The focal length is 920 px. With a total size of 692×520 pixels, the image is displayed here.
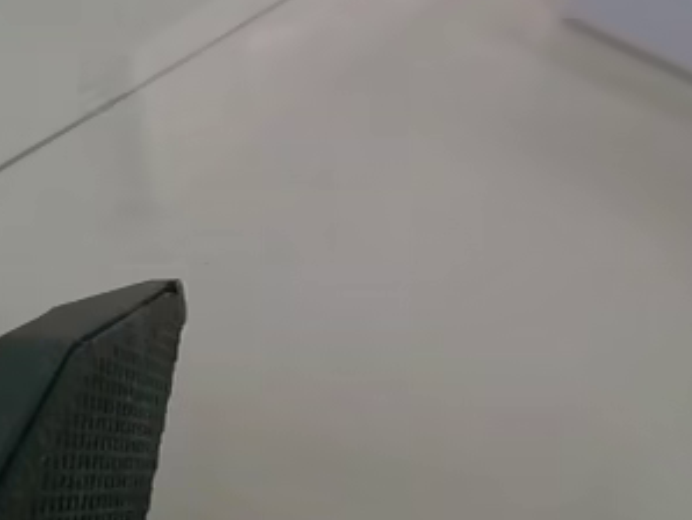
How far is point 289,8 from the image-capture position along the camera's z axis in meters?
0.308

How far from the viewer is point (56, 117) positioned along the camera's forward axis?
0.271 meters

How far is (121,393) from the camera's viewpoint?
86 mm

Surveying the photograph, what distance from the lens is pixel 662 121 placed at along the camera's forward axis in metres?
0.265

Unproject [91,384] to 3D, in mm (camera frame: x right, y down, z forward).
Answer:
(-21, 10, 78)

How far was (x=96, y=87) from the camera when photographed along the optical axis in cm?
28.1

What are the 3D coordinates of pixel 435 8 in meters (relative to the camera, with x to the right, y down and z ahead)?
(0.031, -0.086, 0.308)

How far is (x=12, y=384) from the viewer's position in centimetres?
7.3

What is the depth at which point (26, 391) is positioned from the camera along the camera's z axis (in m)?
0.072

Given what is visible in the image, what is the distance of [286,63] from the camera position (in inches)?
11.28

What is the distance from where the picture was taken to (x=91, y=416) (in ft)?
0.255
